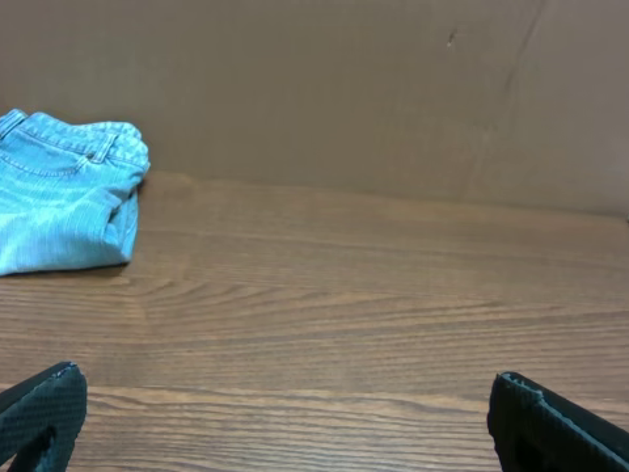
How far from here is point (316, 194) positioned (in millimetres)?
605

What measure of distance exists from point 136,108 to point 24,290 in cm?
28.6

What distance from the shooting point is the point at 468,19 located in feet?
1.730

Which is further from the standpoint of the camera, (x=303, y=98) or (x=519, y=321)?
(x=303, y=98)

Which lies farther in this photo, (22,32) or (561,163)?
(561,163)

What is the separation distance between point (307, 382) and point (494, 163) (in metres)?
0.483

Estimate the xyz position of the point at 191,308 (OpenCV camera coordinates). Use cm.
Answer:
(-10.5, 6.2, 35.7)

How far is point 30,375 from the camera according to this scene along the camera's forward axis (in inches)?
10.72

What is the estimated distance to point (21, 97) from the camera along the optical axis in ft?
1.668

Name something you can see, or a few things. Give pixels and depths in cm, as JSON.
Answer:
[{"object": "denim shorts", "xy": [12, 196], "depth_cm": 41.8}]

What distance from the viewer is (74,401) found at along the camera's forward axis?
88 millimetres

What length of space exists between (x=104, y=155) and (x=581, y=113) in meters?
0.642

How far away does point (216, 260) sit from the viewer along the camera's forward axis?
42.5 centimetres

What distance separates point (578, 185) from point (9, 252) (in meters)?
0.762

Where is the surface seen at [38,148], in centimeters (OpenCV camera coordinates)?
(-32.6, -10.3, 48.2)

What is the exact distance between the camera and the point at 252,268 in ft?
1.392

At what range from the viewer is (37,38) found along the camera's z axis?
18.67 inches

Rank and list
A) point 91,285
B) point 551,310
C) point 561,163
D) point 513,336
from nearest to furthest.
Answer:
point 91,285
point 513,336
point 551,310
point 561,163
